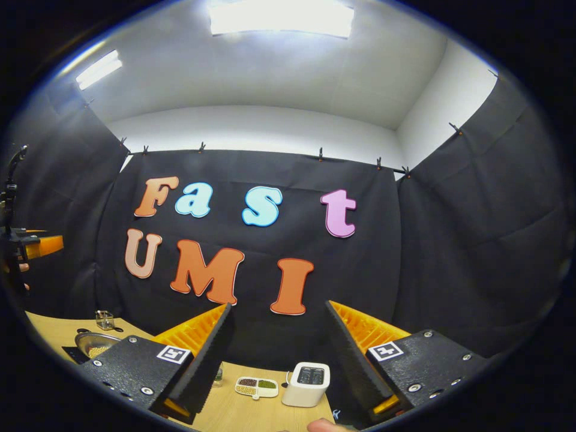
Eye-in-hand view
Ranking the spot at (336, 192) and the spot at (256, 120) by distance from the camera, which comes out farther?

the spot at (256, 120)

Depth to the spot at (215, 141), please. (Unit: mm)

1361 mm

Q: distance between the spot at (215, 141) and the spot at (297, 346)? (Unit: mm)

1588 mm

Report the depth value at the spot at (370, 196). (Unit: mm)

743 mm

